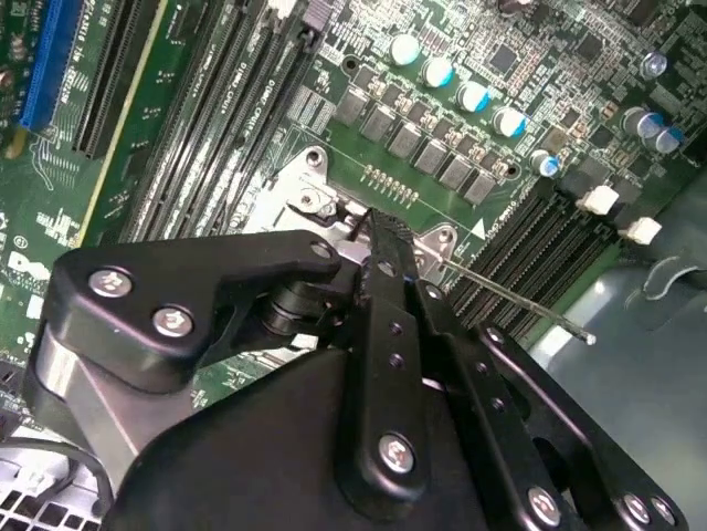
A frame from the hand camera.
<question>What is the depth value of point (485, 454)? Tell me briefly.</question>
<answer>The distance between the lens and point (485, 454) is 3.0 in.</answer>
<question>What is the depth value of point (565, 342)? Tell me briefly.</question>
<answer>The distance between the lens and point (565, 342) is 7.1 in.</answer>
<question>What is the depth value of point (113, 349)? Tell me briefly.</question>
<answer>The distance between the lens and point (113, 349) is 2.6 in.</answer>
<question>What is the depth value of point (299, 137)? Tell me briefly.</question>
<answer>The distance between the lens and point (299, 137) is 5.9 in.</answer>
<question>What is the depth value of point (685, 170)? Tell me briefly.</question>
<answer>The distance between the lens and point (685, 170) is 6.1 in.</answer>
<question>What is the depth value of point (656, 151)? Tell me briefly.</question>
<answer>The distance between the lens and point (656, 151) is 5.9 in.</answer>
